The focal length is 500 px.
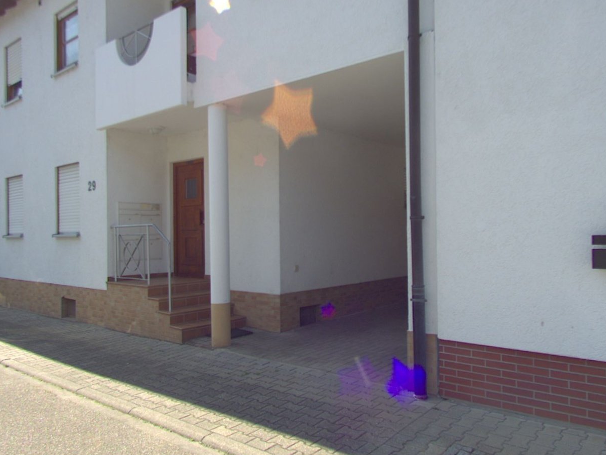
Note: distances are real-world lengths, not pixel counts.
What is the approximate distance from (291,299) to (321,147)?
2440mm

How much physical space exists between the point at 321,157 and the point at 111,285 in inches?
155

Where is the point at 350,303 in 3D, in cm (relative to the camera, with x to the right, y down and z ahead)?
(82, 128, 870)

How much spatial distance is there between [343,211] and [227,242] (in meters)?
2.67

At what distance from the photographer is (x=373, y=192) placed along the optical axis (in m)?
9.33

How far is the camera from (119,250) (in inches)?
327

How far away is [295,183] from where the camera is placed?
7.62 meters

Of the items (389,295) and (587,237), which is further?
(389,295)

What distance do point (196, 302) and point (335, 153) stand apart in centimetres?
328

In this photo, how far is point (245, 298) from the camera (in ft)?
25.3

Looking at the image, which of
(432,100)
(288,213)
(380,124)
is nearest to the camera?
(432,100)

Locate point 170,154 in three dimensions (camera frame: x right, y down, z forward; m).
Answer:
(-2.39, -1.28, 8.99)

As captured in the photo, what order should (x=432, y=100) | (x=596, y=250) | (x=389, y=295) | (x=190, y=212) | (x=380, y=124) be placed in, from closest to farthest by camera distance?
(x=596, y=250), (x=432, y=100), (x=380, y=124), (x=190, y=212), (x=389, y=295)

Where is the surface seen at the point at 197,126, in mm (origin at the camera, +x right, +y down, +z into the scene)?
(-1746, -1627, 8265)

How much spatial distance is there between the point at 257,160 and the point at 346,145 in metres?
1.87

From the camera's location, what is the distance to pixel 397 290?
9993 millimetres

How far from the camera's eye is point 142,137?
8.71 meters

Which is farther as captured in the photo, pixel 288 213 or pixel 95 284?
pixel 95 284

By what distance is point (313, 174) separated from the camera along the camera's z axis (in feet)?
26.1

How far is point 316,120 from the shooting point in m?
7.70

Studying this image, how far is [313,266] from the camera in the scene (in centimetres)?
786

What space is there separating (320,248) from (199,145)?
2.70m

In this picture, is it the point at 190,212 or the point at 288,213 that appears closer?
the point at 288,213
